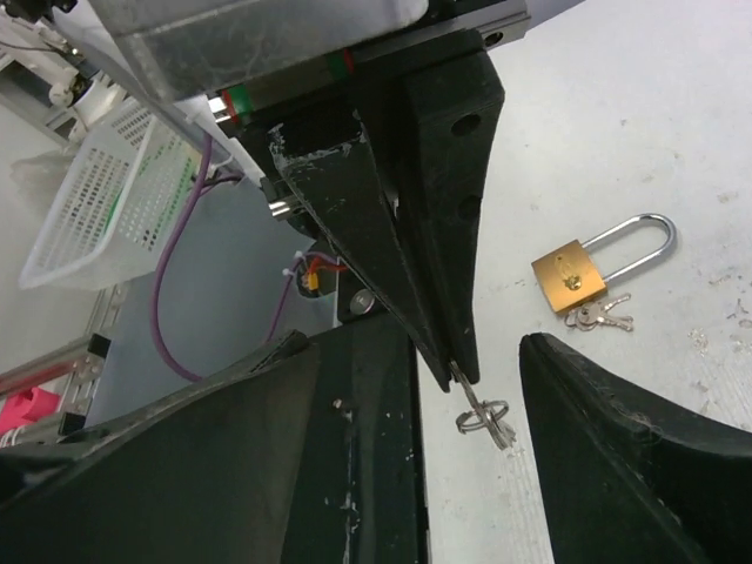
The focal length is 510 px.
depth to the yellow padlock at <572, 282> (centimetres) = 41.9
the yellow padlock at <572, 282> tip-to-tip length (centimetres) = 11.8
the thin metal key at <589, 316> camera depth (centimetres) = 40.7
